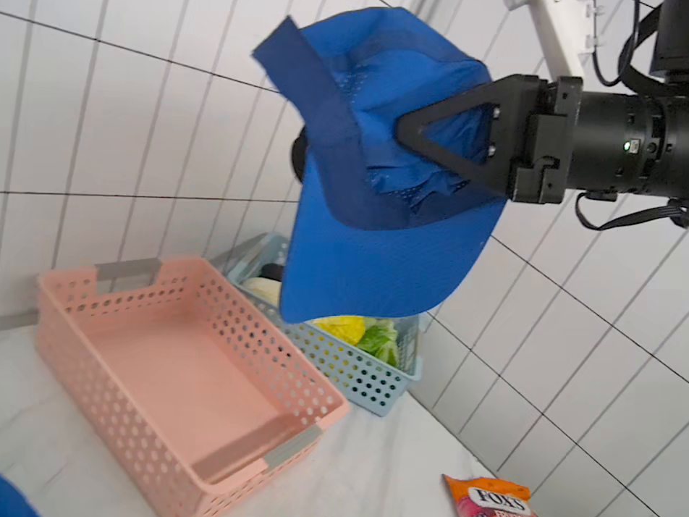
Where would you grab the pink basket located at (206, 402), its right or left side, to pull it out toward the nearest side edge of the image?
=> Left.
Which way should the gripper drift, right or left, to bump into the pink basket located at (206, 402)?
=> Left.
